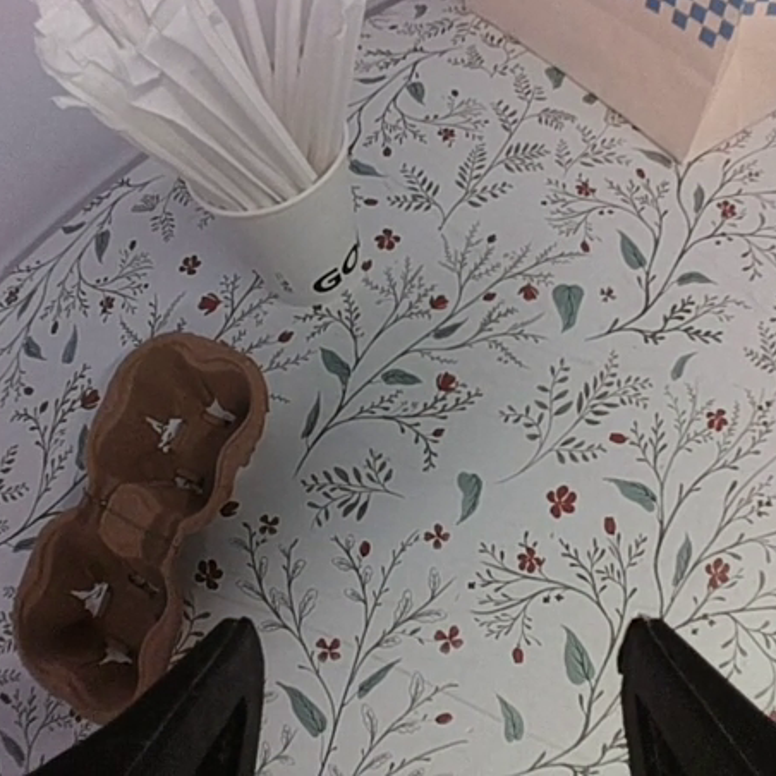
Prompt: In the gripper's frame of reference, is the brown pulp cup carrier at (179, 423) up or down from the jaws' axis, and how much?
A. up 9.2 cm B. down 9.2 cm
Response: B. down 9.2 cm

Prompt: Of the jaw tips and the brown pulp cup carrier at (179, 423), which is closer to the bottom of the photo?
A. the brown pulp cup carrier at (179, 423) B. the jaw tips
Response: B. the jaw tips

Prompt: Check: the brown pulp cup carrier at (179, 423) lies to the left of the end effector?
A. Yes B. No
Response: A. Yes

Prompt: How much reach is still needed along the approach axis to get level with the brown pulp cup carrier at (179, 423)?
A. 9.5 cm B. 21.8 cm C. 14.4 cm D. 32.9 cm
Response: B. 21.8 cm

